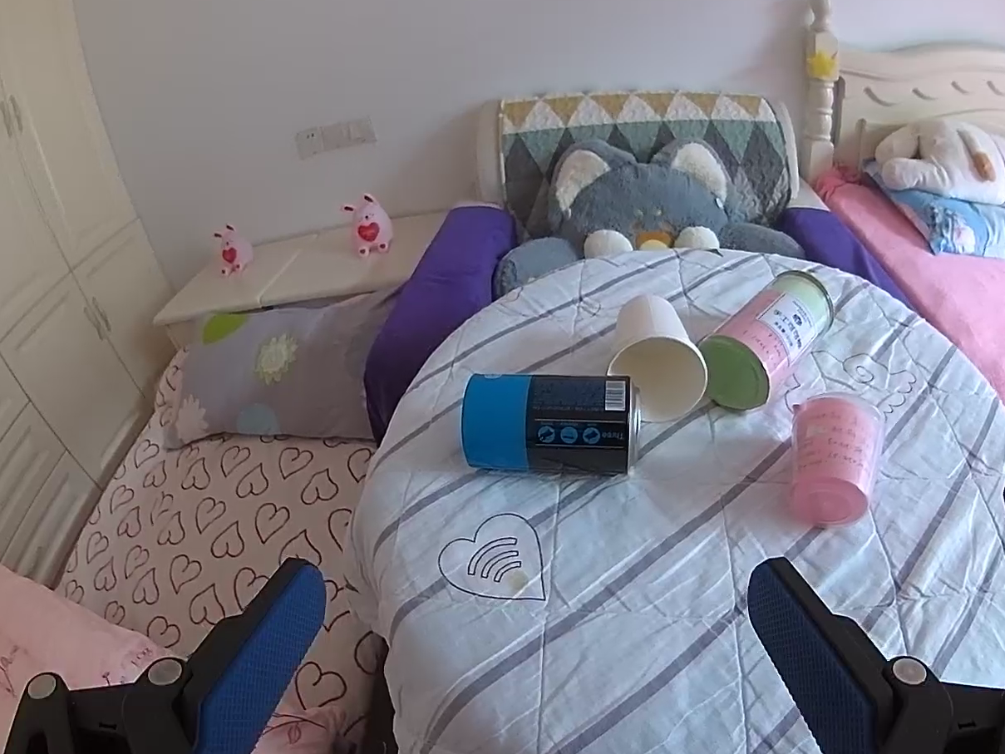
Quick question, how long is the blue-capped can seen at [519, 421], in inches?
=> 4.4in
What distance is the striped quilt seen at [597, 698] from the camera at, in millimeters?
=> 241mm
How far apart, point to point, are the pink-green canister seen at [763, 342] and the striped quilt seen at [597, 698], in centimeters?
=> 26.1cm
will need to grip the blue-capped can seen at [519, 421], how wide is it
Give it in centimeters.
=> 6.1cm
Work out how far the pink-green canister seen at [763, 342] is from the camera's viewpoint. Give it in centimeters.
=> 34.1cm
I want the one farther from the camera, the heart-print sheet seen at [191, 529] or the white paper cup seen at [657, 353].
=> The heart-print sheet
